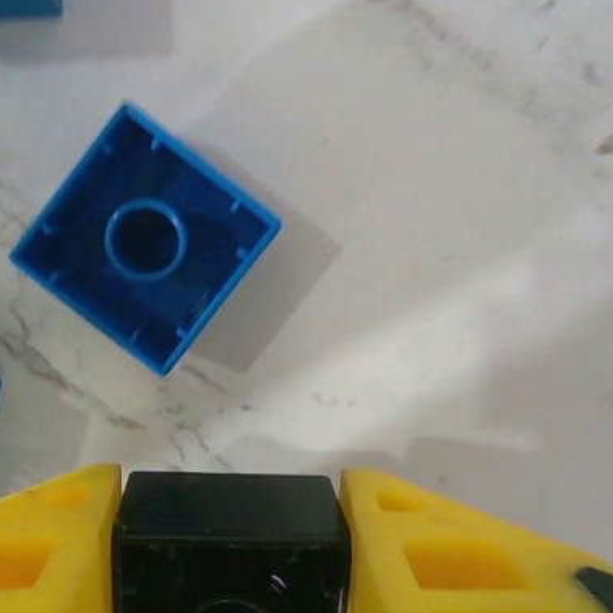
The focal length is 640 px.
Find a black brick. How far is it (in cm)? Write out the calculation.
Position in the image: (227, 521)
Edges: (112, 557), (349, 557)
Apparent span = 349 - 112 = 237 px
True span ≈ 2.8 cm
Depth = focal length * true span / apparent span = 640 * 2.8 / 237 = 7.6 cm
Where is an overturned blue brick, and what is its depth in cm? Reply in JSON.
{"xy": [146, 237], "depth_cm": 10.7}
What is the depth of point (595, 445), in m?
0.128
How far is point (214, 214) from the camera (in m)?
0.104
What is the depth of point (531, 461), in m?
0.128
